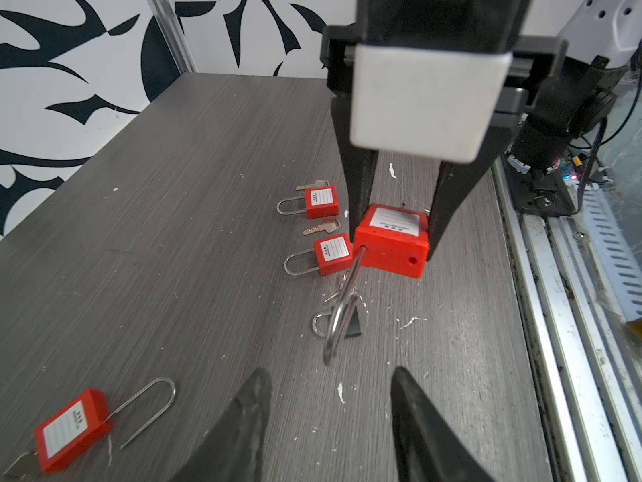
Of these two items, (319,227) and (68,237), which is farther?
(68,237)

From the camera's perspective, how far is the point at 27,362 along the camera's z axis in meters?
0.308

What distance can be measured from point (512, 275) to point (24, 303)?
0.607m

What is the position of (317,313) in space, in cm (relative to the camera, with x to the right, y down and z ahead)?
(-0.2, 7.6, 31.0)

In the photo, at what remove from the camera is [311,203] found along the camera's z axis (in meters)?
0.378

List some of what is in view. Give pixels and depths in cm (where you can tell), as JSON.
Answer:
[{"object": "small black padlock", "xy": [351, 323]}, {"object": "loose key", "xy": [322, 227], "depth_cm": 37.6}]

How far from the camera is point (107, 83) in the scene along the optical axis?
0.557 metres

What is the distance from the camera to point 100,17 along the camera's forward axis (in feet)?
1.732

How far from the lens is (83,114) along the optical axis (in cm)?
52.2

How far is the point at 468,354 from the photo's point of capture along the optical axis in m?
0.273

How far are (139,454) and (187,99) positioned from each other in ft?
2.047

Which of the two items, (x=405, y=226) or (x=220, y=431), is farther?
(x=405, y=226)

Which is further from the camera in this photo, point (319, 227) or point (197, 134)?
point (197, 134)

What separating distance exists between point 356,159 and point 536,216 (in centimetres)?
35.2

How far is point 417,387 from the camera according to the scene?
82 mm

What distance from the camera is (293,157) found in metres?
0.470

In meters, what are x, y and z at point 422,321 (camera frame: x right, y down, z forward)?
(0.112, 0.082, 0.295)

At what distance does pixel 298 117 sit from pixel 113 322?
43.5 centimetres
